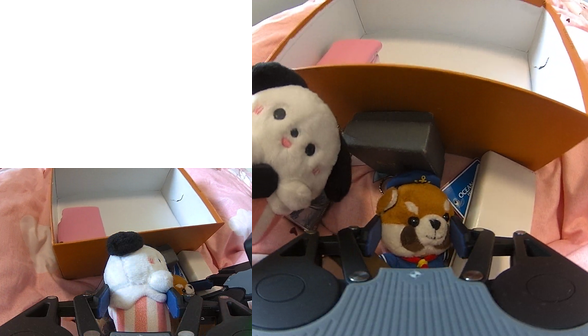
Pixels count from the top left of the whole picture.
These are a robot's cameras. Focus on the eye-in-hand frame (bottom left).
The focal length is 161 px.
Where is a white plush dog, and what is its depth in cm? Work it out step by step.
Position in the image: (136, 271)
Opposite edges: (104, 281), (172, 281)
Span in pixels = 172 - 104 = 68 px
True span ≈ 6.1 cm
Distance = focal length · true span / span in pixels = 161 · 6.1 / 68 = 14.4 cm
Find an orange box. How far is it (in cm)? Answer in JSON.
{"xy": [87, 258], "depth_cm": 20.5}
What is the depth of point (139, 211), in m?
0.378
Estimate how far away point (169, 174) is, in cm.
39.0
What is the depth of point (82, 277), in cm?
25.3
